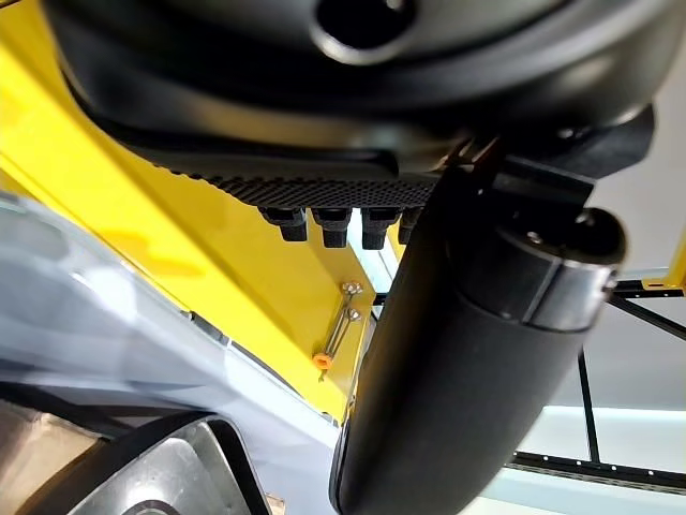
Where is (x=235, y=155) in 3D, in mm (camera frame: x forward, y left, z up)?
(61, 23, 21)

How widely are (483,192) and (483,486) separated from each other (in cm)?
7.6

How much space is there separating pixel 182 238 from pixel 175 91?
19.30 inches

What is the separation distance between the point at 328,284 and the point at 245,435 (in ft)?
1.744

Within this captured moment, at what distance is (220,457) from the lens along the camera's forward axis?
0.856 ft

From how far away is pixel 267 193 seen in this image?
9.0cm

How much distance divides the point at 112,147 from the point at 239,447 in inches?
15.41

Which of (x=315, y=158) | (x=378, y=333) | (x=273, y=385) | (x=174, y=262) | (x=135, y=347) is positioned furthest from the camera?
(x=174, y=262)

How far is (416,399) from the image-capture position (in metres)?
0.075

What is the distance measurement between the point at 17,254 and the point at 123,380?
5.33 inches

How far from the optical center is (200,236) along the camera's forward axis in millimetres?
509

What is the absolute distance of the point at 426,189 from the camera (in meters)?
0.091

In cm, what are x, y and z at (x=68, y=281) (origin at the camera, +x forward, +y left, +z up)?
(14.3, 12.7, -0.5)

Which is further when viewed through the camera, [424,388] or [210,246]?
[210,246]

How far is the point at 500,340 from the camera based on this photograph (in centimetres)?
6.3

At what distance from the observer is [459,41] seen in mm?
41

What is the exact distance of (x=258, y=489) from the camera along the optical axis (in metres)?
0.280

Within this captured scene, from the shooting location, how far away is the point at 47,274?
13.7 cm

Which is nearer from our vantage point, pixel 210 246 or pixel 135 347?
pixel 135 347

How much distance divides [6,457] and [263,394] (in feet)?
0.486

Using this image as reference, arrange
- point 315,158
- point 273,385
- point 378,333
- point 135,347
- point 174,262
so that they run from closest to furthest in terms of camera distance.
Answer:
1. point 315,158
2. point 378,333
3. point 135,347
4. point 273,385
5. point 174,262

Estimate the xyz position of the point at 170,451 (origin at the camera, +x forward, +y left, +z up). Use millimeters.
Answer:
(226, 130, -125)
